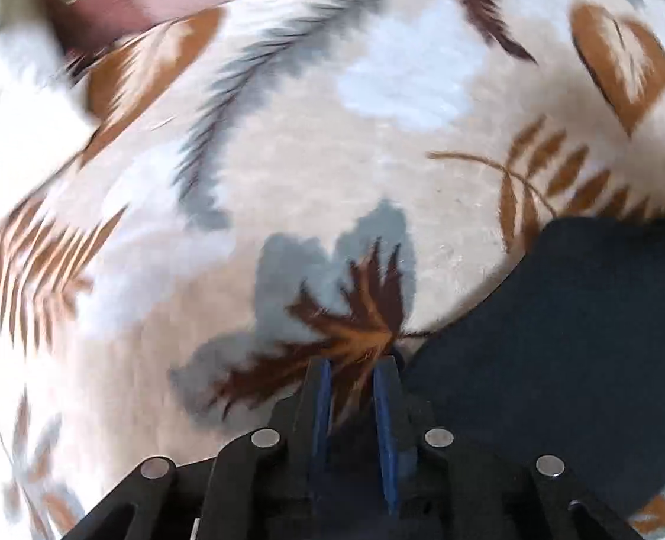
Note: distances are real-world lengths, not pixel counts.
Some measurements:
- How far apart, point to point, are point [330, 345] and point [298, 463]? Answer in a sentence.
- The segment joining point [330, 345] and point [298, 463] has a length of 4.0 inches.
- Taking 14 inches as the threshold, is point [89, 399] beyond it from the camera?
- no
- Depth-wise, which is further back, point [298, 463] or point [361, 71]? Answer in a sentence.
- Of point [298, 463] and point [361, 71], the more distant from the viewpoint is point [361, 71].
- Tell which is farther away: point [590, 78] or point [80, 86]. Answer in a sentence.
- When point [590, 78] and point [80, 86] are compared by camera distance, the farther is point [80, 86].
